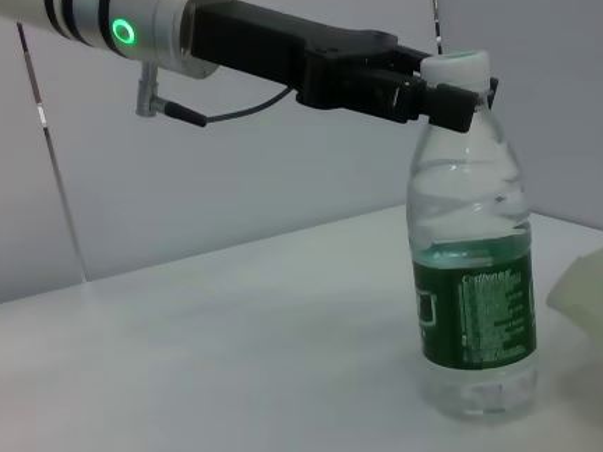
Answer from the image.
The depth of the spot at (473, 29) is 81 cm.
The estimated distance from the spot at (416, 91) to the spot at (365, 129) is 50 cm.
The range from the camera to the spot at (69, 140) is 78 cm.
The depth of the spot at (450, 442) is 41 cm.
